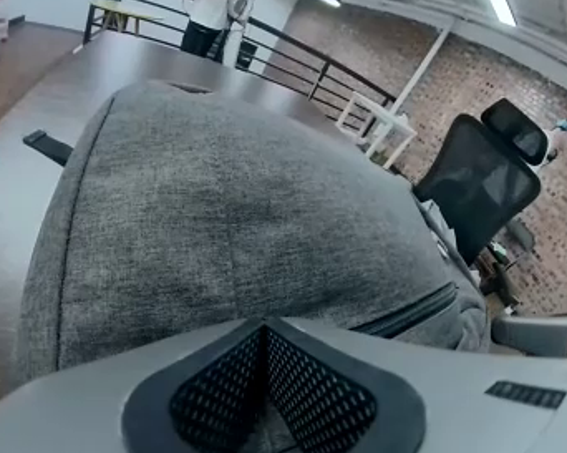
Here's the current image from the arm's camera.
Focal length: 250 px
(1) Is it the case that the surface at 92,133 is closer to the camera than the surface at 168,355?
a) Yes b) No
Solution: b
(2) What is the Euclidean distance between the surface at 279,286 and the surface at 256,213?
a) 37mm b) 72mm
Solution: a
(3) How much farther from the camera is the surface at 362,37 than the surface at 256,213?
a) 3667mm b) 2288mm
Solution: a
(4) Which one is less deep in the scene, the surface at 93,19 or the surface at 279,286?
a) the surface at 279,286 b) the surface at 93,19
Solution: a
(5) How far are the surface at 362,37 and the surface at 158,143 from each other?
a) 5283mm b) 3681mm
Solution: a
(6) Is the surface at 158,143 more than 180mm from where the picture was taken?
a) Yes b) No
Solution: b
